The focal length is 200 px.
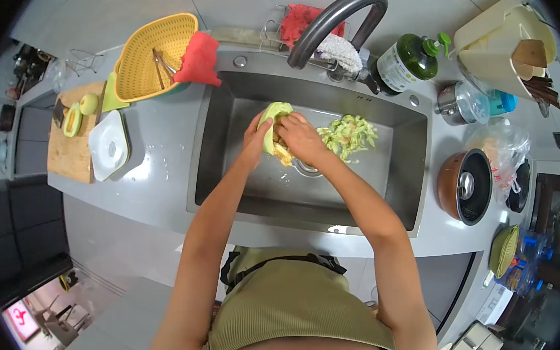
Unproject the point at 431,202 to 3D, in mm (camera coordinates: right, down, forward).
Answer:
(471, 82, 502)

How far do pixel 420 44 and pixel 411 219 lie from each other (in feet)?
1.577

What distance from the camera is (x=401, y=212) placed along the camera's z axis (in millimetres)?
577

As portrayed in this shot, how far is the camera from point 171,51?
456 millimetres

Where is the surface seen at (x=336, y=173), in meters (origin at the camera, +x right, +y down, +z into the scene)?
(0.108, -0.004, 0.385)

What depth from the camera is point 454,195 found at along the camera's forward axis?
403 mm

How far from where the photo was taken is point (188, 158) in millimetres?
487

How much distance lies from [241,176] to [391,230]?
0.305 m

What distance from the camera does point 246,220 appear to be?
0.510 metres

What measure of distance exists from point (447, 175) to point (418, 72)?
12.01 inches

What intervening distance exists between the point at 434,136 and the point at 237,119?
72.3 centimetres

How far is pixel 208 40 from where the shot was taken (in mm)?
375

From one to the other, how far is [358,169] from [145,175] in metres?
0.697

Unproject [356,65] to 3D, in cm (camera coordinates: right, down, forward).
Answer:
(14.4, -21.0, 32.9)

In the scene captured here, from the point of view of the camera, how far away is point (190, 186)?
488 millimetres

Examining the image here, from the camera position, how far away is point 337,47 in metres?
0.317

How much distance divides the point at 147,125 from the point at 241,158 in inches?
12.55

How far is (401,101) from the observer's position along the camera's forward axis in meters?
0.495
